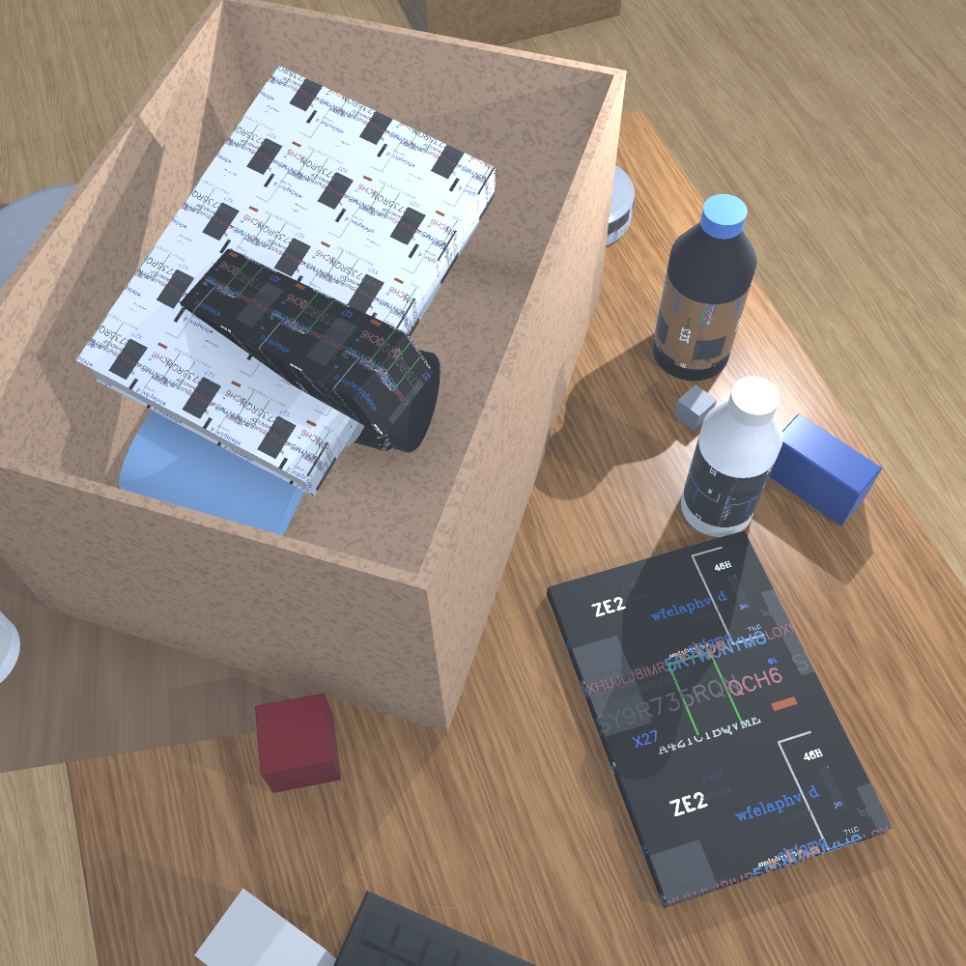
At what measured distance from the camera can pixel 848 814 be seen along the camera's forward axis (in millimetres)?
647

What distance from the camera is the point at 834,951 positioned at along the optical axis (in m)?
0.619

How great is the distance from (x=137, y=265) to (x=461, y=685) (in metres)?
0.366

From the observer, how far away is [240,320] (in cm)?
60.4

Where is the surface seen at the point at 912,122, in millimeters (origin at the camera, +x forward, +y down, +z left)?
(1869, -645, -767)

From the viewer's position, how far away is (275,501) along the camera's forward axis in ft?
2.145

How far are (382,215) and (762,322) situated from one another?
1.213ft

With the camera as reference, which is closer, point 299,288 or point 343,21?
point 299,288

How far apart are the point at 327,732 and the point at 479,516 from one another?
174 mm

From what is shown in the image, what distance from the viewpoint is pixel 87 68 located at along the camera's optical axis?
198.4cm

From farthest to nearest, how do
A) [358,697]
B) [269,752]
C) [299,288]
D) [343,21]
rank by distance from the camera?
[343,21] > [358,697] > [269,752] > [299,288]

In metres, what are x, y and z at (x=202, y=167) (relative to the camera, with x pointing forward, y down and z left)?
(0.778, -0.235, 0.209)

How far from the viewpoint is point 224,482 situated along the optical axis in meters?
0.655

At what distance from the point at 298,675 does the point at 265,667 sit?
2.5 cm

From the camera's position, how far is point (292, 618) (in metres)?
0.597

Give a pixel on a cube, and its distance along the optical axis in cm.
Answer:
(694, 407), 79.8 cm

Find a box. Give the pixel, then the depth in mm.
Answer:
(312, 339), 575 mm

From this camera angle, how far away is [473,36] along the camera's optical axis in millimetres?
1957

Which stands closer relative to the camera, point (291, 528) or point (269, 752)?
point (269, 752)
